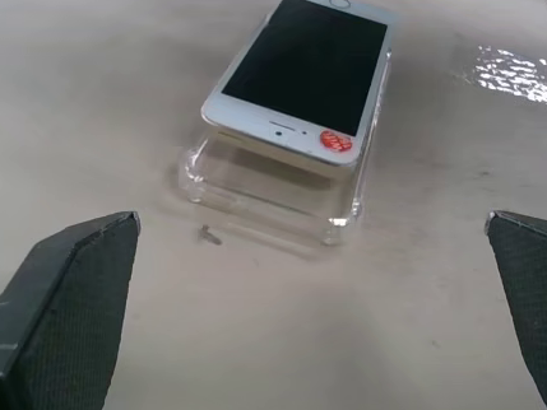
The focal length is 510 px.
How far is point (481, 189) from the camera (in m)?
0.185
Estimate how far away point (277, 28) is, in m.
0.205
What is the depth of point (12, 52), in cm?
19.7
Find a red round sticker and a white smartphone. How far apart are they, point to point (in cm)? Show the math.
Red round sticker: pixel (335, 143), depth ≈ 16.7 cm
White smartphone: pixel (301, 87), depth ≈ 18.2 cm
Gap across the image ≈ 2.5 cm
Depth gap = 18.2 − 16.7 = 1.5 cm
Total distance = √(gap across the image² + depth gap²) = √(2.5² + 1.5²) = 2.9 cm
